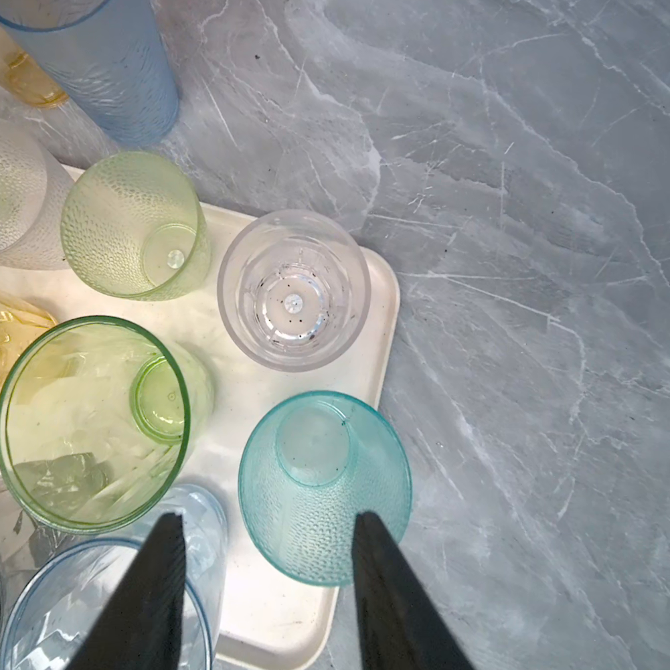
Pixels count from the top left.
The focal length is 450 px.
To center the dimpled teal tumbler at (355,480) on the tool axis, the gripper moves 1.5 in to the right and 3.3 in down.
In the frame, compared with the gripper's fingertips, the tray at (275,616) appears lower.
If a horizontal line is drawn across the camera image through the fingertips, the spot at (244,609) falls below it.
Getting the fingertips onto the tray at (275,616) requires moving 0.1 in to the right, 9.3 in down and 4.4 in forward.
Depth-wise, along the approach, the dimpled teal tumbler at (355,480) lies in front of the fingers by 3.3 in.
